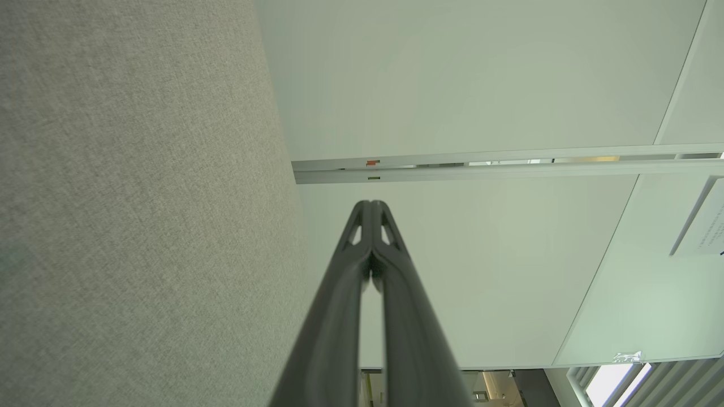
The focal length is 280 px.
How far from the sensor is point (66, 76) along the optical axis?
12.3 cm

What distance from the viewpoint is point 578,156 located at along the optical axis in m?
0.743

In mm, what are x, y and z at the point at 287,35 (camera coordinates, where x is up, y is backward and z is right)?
(363, -625, -173)

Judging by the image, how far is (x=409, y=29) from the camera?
0.610 m

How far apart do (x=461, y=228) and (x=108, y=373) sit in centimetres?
86.6

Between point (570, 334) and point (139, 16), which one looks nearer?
point (139, 16)

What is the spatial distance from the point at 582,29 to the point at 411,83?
391 millimetres

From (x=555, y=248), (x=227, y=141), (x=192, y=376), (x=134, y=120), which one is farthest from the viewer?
(x=555, y=248)

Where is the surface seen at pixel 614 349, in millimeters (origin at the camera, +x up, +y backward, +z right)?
(-703, -1164, 1123)

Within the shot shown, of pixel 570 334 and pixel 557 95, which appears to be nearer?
pixel 557 95

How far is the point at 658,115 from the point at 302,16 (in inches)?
36.09

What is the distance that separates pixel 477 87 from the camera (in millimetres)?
664

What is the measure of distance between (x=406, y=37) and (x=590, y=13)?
403mm

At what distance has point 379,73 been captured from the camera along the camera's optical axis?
657mm

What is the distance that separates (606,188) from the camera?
2.573 feet

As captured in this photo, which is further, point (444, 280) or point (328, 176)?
point (444, 280)

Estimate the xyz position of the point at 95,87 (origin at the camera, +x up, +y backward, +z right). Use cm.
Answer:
(5.5, -13.6, -14.0)

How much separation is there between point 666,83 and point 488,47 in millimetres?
462

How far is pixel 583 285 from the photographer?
0.980 metres

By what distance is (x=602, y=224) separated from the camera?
0.845 m

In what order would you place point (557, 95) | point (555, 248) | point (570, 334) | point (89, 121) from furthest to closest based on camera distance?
point (570, 334), point (555, 248), point (557, 95), point (89, 121)

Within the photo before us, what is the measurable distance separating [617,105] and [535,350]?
1056 millimetres

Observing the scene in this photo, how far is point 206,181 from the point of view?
8.76 inches
